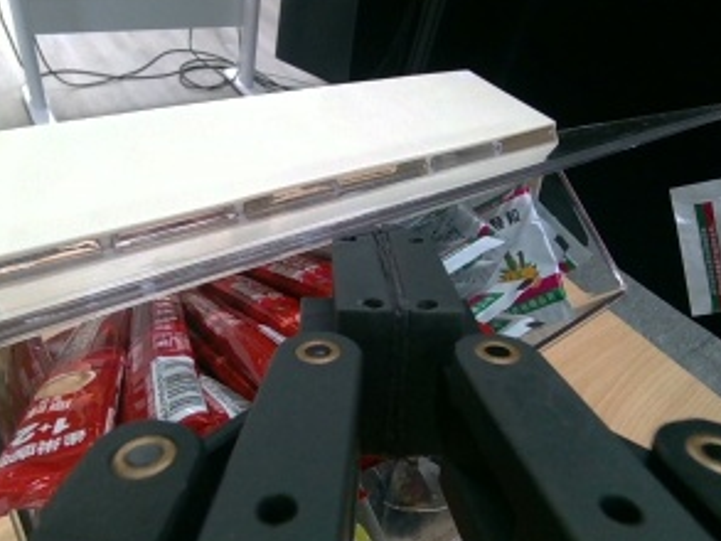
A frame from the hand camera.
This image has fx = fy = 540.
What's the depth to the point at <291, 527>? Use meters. 0.048 m
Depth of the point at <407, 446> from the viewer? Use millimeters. 94 mm
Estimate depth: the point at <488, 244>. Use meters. 0.240 m
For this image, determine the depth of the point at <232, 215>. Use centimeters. 18.0 cm
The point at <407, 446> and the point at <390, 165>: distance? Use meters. 0.145 m
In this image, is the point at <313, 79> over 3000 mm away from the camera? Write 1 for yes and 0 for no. 0
